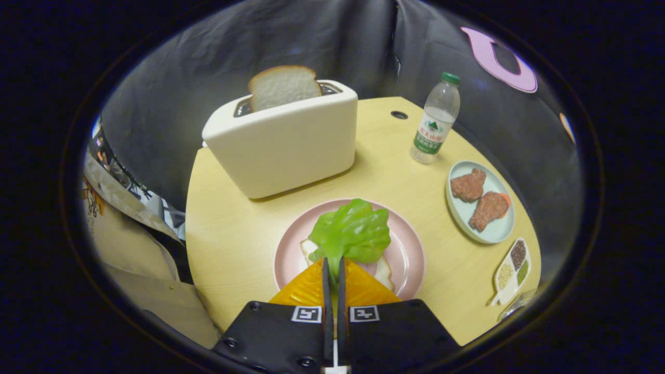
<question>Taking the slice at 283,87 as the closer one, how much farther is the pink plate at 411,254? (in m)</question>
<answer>0.035 meters</answer>
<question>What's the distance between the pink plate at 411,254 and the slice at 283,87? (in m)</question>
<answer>0.309 meters</answer>
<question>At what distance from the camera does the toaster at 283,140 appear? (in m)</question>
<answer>0.189 meters</answer>
